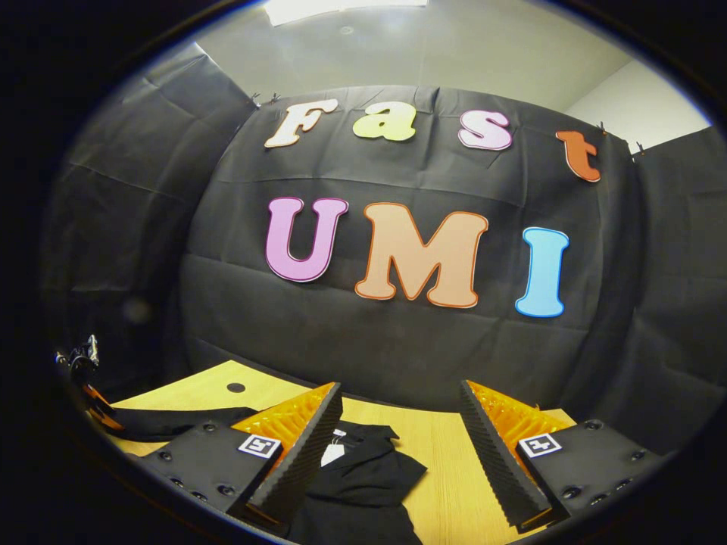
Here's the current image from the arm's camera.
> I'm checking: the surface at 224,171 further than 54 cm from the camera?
Yes
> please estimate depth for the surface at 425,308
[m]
0.688 m
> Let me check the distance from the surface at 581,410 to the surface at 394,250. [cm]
99.3 cm
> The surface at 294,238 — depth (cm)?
81.8 cm
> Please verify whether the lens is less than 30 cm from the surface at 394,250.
No
